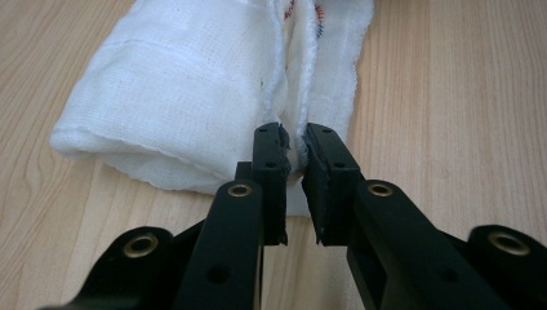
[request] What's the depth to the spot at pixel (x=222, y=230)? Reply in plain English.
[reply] The spot at pixel (x=222, y=230) sits about 6.1 centimetres away.
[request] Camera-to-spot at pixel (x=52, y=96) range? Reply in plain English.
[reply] Roughly 16.8 centimetres.
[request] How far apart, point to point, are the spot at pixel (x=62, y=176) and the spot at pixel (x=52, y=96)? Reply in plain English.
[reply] 5.7 centimetres
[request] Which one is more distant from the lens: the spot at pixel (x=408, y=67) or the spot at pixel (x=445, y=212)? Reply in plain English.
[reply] The spot at pixel (x=408, y=67) lies farther out.
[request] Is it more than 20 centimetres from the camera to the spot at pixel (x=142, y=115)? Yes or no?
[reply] no
